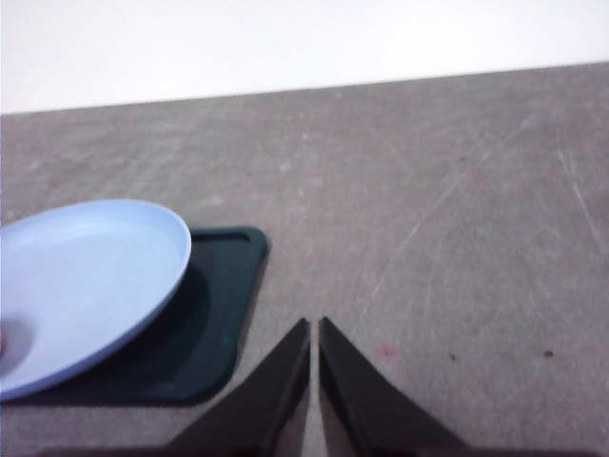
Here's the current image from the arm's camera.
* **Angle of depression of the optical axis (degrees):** 35
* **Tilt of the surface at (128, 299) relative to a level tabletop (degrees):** 5
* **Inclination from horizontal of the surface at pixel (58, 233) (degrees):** 40
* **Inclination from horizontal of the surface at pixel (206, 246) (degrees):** 1
